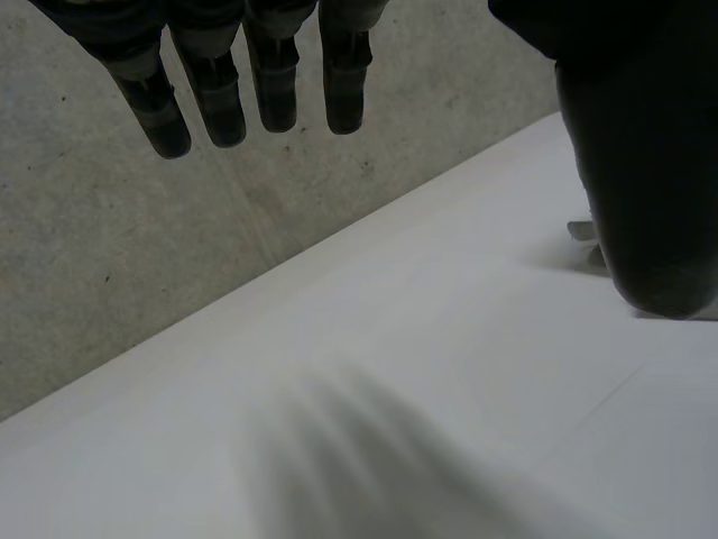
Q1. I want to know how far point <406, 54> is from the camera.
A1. Estimated at 73.5 centimeters.

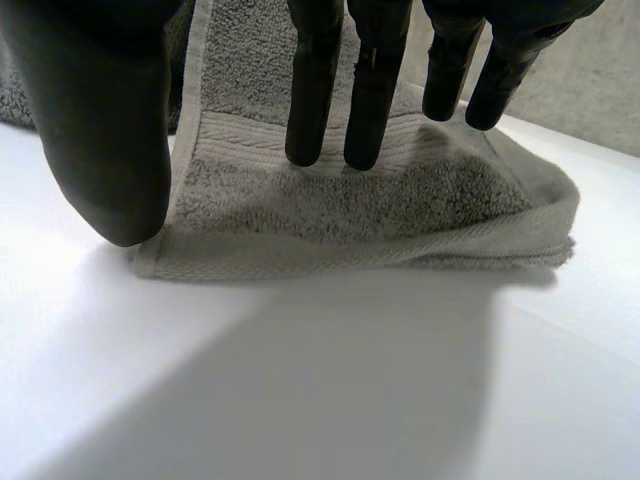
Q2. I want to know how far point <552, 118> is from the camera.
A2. Estimated at 56.8 centimeters.

